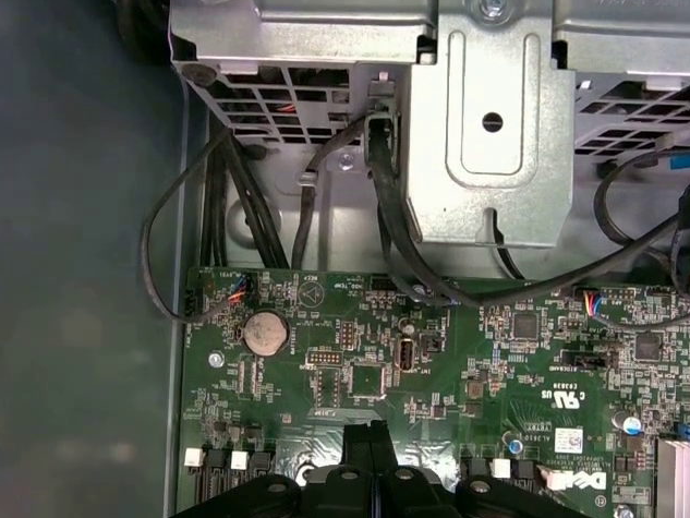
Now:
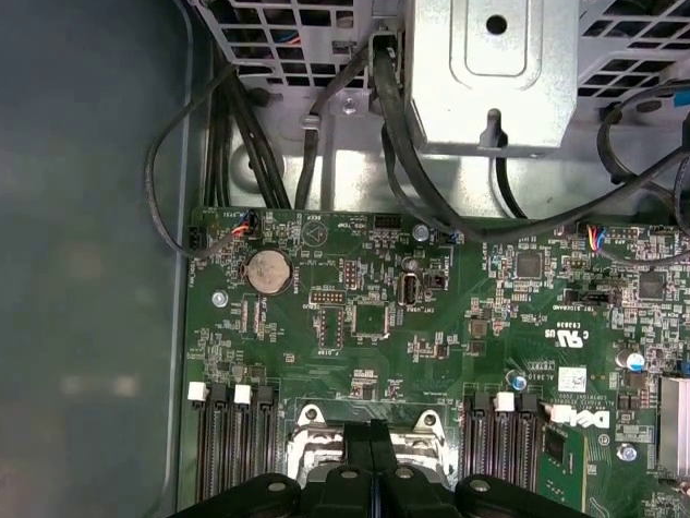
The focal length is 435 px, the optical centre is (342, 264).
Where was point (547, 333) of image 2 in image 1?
[544, 394]
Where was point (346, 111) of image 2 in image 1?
[342, 168]
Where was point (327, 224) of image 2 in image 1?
[324, 284]
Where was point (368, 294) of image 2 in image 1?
[365, 355]
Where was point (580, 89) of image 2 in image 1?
[577, 150]
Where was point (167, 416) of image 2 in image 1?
[163, 478]
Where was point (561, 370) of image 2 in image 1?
[558, 431]
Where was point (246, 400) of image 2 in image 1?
[243, 466]
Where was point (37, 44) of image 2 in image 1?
[31, 155]
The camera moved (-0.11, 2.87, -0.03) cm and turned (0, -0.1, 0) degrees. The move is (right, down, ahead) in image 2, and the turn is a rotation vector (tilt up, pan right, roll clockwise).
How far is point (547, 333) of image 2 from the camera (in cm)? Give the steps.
In image 1: (544, 394)
Lens distortion: small
With the camera's turn undone = (544, 394) rotated by (0, 0.1, 0) degrees = (545, 394)
Parallax in y = 394 - 333 = 61 px
Pixels from centre = 394 - 264 = 130 px
Depth = (focal length × move down - pixels from centre × move ahead) / parallax = (435 × 2.87 - 130 × (-0.03)) / 61 = (1248.45 - (-3.9)) / 61 = 1252.35 / 61 = 20.5 cm
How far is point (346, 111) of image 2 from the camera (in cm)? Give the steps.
In image 1: (342, 168)
Lens distortion: small
With the camera's turn undone = (342, 168) rotated by (0, 0.1, 0) degrees = (343, 168)
Parallax in y = 168 - 111 = 57 px
Pixels from centre = 168 - 264 = -96 px
Depth = (focal length × move down - pixels from centre × move ahead) / parallax = (435 × 2.87 - (-96) × (-0.03)) / 57 = (1248.45 - 2.88) / 57 = 1245.57 / 57 = 21.9 cm
